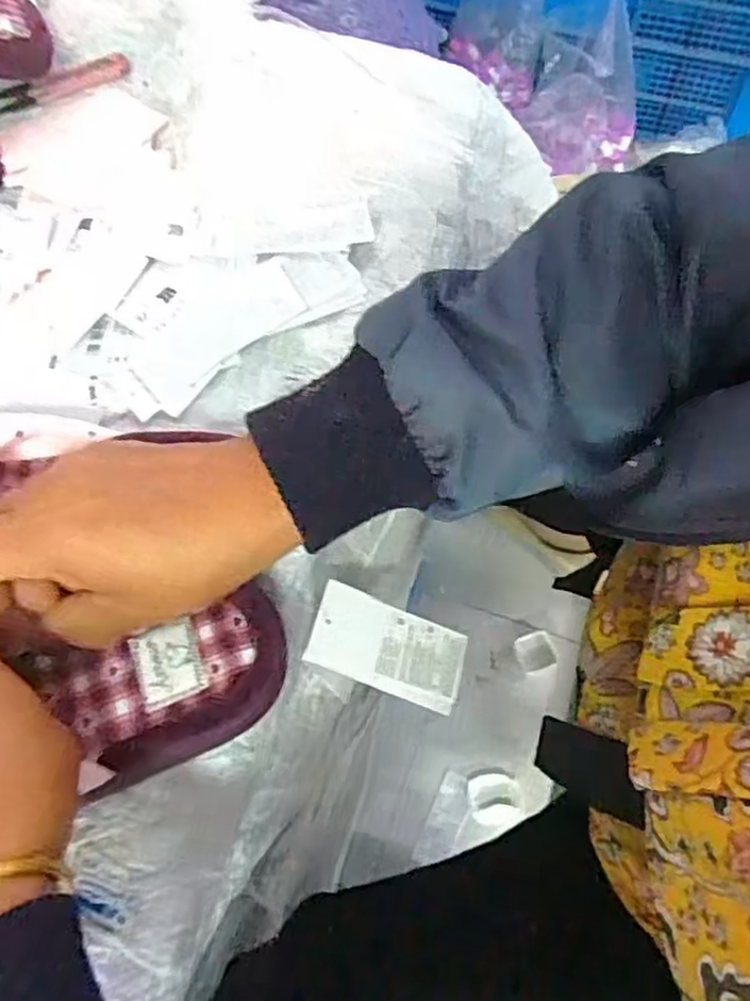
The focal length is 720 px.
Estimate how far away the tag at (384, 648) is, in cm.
39.9
